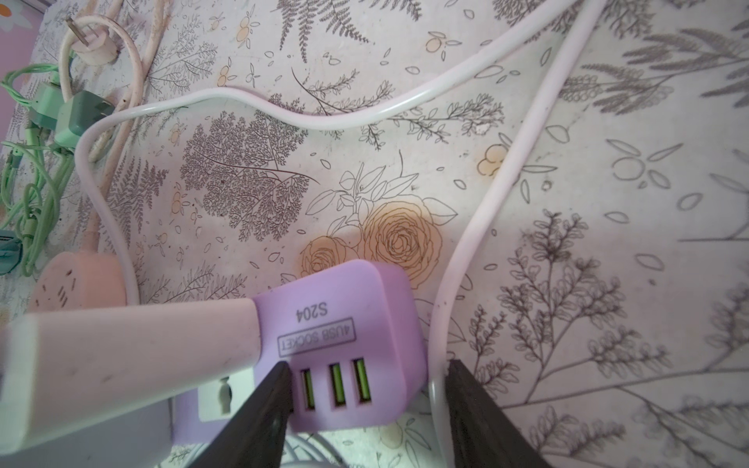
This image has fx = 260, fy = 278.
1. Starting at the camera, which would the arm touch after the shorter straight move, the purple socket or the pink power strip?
The purple socket.
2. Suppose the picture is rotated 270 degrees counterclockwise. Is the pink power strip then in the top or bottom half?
Top.
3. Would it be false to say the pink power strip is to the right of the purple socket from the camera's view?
Yes.
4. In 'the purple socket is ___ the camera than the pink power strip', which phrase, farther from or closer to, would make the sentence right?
Closer to.
